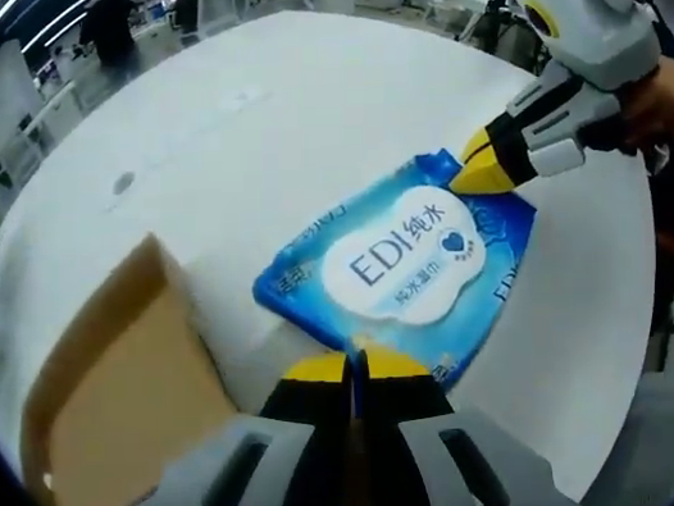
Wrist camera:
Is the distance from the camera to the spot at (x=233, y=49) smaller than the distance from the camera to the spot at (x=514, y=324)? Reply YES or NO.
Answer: NO
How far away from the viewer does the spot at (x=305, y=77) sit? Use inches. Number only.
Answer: 13.7
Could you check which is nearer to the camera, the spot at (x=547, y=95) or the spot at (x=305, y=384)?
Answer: spot at (x=305, y=384)
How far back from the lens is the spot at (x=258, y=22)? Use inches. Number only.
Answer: 24.3
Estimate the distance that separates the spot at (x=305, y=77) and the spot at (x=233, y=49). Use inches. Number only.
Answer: 12.8
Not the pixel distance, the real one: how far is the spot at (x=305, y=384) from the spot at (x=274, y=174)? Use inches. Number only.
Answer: 8.2
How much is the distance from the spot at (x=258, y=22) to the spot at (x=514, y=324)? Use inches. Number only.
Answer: 39.5
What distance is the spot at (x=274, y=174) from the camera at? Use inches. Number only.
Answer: 9.7
